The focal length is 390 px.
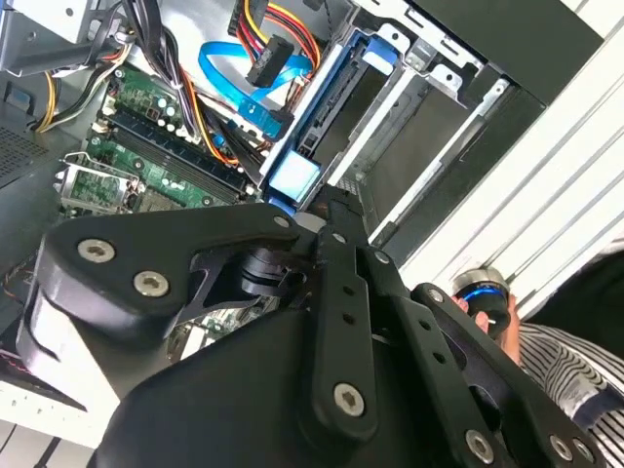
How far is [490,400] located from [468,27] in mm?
160

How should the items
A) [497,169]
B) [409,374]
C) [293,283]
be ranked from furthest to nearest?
[497,169], [293,283], [409,374]

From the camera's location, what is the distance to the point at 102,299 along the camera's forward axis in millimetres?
64

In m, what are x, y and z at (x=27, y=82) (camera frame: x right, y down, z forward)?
(-0.259, -0.138, 0.351)

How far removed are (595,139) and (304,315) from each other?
1.373ft

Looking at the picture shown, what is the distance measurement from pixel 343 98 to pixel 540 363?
2.337 ft

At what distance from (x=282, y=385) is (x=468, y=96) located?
0.599 feet

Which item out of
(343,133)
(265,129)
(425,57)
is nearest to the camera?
(265,129)

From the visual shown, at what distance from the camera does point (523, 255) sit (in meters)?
0.444

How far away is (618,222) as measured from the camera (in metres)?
0.418

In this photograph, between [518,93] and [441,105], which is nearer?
[518,93]

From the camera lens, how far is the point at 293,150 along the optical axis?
22.7 centimetres

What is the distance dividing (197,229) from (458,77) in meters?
0.171

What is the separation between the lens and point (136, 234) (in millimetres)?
80

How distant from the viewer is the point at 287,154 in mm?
229

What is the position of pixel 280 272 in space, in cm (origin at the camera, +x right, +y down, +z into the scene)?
(-0.8, 1.1, 11.0)

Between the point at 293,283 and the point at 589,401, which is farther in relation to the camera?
the point at 589,401

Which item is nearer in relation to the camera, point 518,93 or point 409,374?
point 409,374

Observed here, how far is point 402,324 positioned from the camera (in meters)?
0.092

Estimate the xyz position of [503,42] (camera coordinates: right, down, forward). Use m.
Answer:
(0.090, -0.089, 0.179)

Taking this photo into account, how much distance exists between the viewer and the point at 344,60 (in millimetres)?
211

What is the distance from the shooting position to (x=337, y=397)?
63mm

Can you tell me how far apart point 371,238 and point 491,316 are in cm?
26.3
